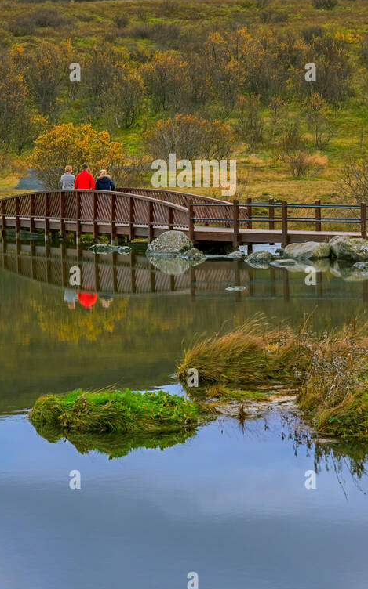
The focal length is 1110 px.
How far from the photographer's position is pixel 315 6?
220 feet

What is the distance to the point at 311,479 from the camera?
8581 millimetres

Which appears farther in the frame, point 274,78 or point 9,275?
point 274,78

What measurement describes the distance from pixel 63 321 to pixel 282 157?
22576 mm

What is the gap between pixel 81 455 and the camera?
939cm

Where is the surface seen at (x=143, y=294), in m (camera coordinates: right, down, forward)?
(-0.68, -0.01, 19.11)

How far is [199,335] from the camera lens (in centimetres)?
1417

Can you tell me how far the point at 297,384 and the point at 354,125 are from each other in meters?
31.3

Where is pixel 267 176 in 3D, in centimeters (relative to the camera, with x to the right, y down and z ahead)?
(267, -375, 3526)

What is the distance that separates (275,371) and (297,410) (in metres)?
1.30

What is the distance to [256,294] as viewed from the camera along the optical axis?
18604mm

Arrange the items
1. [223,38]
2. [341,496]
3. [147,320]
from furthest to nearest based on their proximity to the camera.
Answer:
[223,38], [147,320], [341,496]

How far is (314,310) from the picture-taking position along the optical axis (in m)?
16.4

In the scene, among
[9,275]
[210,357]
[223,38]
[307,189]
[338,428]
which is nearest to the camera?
[338,428]

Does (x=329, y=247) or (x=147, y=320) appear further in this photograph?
(x=329, y=247)

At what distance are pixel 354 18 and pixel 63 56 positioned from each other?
17.5 m

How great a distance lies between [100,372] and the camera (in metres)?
12.3

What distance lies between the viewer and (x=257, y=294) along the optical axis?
18713 millimetres

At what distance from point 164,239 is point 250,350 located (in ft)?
47.4

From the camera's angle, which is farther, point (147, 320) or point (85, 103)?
point (85, 103)

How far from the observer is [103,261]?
25.0 m

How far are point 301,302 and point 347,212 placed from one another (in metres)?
11.3

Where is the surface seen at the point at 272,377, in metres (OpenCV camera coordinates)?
(0.91, 0.86, 11.54)
